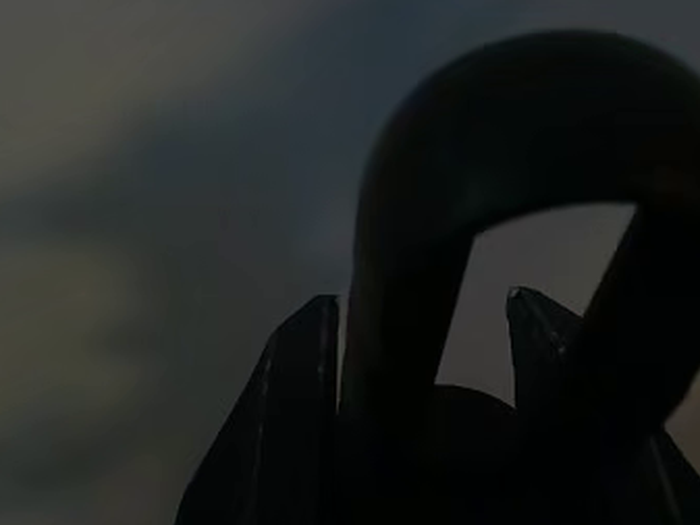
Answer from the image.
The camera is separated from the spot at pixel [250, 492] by 0.07 m.
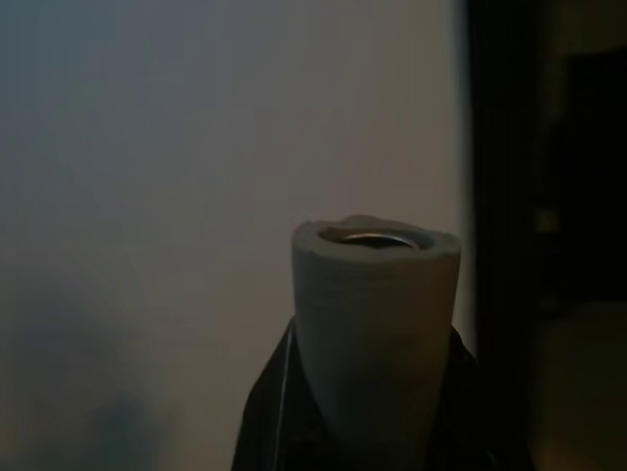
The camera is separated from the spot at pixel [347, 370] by 0.06 m.
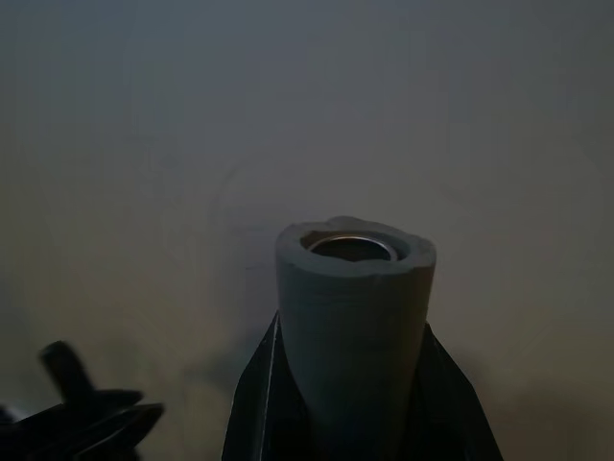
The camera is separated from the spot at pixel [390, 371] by 0.07 m.
